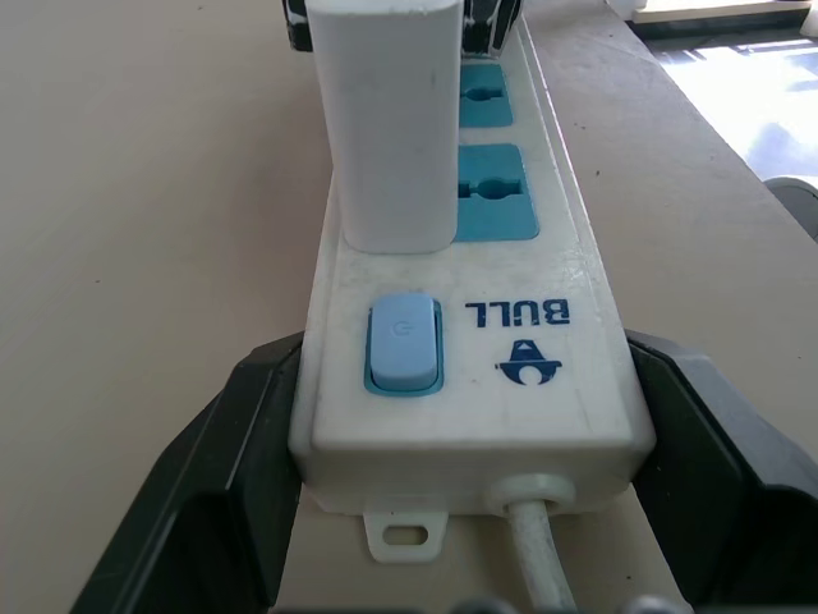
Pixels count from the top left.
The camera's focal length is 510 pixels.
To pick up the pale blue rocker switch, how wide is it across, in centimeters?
1.1 centimeters
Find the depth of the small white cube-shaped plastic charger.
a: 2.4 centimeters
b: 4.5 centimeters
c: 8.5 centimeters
c
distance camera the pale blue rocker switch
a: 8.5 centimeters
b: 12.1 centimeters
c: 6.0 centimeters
a
